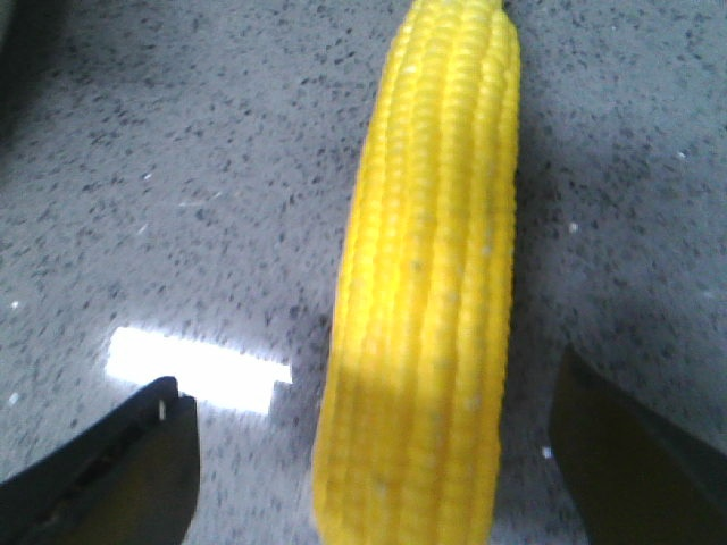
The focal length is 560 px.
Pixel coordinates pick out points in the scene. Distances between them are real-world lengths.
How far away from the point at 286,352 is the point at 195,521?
2.47 inches

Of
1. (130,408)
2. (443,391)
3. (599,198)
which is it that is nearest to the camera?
(130,408)

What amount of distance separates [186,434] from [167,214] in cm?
10.6

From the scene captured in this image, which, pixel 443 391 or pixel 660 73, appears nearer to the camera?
pixel 443 391

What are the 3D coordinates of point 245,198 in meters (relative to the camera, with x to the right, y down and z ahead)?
(-0.040, -0.022, 0.196)

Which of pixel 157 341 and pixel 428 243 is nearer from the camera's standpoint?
pixel 428 243

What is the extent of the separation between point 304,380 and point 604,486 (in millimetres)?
111

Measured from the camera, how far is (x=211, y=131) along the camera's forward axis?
0.200 m

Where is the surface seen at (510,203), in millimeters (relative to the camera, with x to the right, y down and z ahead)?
(42, -16, 157)

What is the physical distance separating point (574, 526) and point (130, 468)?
0.145 metres

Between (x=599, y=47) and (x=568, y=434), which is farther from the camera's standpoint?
(x=599, y=47)

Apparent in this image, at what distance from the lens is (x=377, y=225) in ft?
0.492

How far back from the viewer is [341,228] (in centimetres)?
19.3

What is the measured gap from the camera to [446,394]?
0.456ft

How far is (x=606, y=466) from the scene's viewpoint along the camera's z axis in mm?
94

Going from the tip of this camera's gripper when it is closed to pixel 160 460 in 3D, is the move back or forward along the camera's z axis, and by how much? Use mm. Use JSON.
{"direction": "back", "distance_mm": 17}

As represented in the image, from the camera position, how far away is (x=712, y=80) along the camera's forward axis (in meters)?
0.187

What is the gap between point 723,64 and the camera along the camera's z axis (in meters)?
0.188

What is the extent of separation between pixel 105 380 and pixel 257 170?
3.52 inches

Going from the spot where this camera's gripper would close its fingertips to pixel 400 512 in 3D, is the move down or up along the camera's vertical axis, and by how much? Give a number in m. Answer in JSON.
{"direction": "down", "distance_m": 0.029}

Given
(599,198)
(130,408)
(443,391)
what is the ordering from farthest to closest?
(599,198) > (443,391) > (130,408)

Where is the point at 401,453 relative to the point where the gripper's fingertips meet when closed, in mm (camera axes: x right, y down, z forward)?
(7, 15, 20)

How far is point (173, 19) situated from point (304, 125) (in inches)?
2.50

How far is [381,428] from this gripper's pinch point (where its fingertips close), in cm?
2.5

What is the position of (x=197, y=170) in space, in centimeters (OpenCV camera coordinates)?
(-5.8, -3.1, 19.9)

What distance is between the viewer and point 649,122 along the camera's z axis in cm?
18.8

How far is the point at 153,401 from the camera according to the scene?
0.100m
